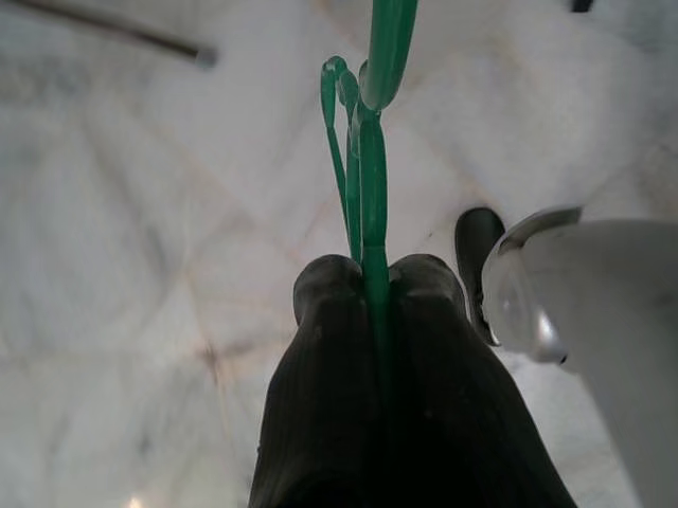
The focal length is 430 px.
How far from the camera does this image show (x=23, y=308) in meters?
0.801

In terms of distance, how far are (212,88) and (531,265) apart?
0.554m

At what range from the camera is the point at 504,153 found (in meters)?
0.590

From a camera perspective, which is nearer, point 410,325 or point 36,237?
point 410,325

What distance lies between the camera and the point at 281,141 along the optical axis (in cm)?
63.7

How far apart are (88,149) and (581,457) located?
2.994 ft

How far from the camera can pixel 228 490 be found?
2.400ft

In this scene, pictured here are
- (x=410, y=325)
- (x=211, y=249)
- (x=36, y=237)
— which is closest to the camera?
(x=410, y=325)

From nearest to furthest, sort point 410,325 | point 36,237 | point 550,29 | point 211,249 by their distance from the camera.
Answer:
point 410,325, point 550,29, point 211,249, point 36,237

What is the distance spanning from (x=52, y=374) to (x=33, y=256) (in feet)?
0.725

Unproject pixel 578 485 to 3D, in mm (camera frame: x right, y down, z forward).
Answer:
(344, 340, 630)

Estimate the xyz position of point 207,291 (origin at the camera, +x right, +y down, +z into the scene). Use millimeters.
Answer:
(-221, 61, 694)

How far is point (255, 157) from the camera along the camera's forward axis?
0.648 metres

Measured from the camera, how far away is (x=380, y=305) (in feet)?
0.254

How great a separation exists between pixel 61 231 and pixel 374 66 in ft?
2.792

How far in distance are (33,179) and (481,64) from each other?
2.552ft

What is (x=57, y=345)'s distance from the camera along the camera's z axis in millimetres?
784

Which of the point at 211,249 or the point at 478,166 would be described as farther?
the point at 211,249

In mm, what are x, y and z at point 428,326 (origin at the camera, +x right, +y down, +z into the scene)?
(14, 12, 70)

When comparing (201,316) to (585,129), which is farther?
(201,316)

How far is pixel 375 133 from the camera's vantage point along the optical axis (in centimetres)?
8.8

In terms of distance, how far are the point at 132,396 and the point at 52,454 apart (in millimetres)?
239

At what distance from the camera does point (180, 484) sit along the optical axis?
745 millimetres
